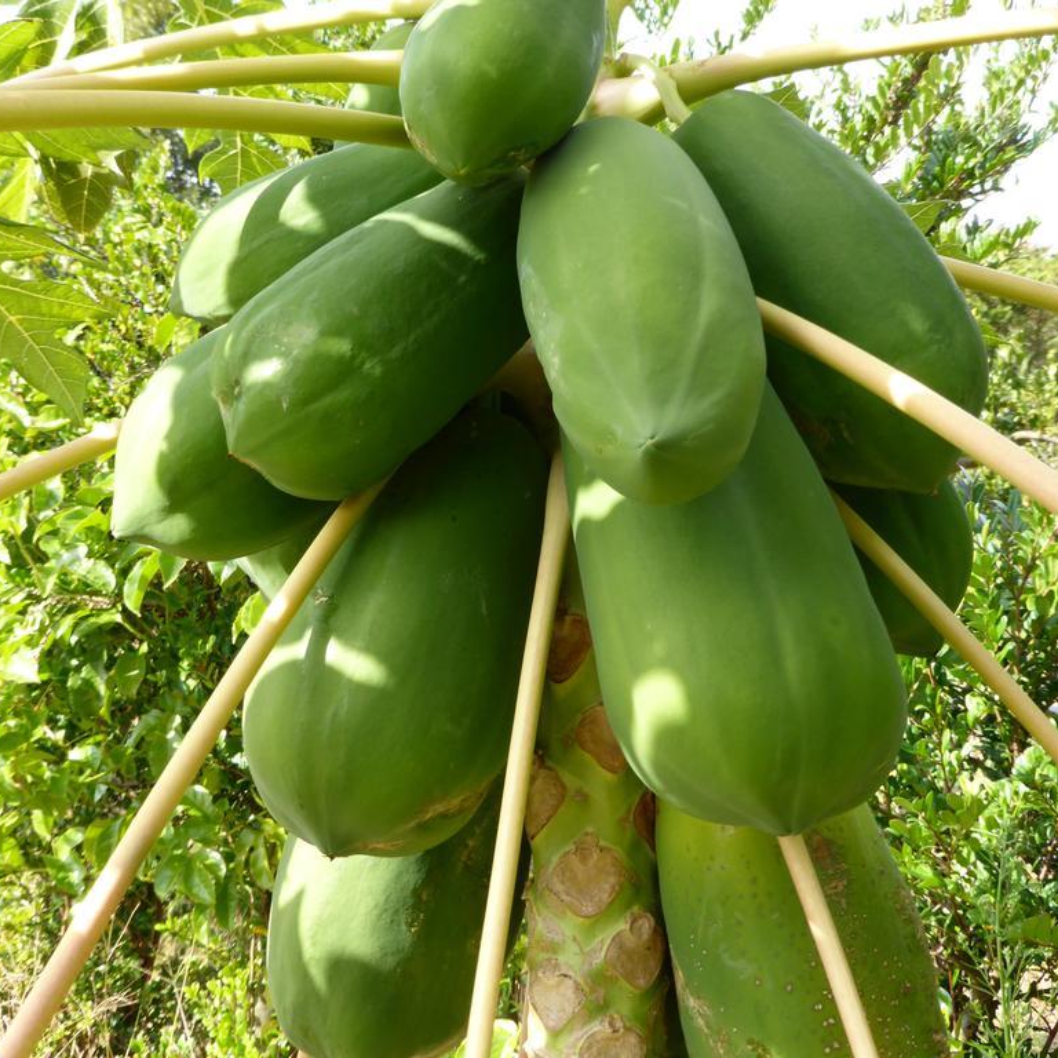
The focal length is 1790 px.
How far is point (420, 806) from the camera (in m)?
0.862
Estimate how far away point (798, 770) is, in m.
0.771
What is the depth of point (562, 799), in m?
0.966
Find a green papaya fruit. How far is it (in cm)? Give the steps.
Pixel: (405, 653)
Edge pixels: (321, 847), (507, 416)
Apparent size = sqrt((507 - 321)**2 + (847 - 416)**2) = 469 px
Physical size ~ 23.0 cm
Depth = focal length * physical size / apparent size = 1790 * 23.0 / 469 = 87.8 cm
